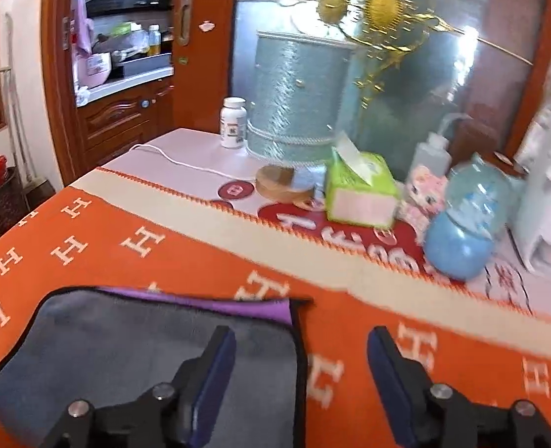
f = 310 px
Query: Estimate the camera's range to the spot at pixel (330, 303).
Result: 308mm
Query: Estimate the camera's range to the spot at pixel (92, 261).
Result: 332mm
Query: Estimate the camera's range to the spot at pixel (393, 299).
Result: 316mm
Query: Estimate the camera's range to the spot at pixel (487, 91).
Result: 424mm
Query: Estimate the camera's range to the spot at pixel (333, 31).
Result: 513mm
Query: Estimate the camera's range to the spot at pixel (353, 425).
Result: 201mm
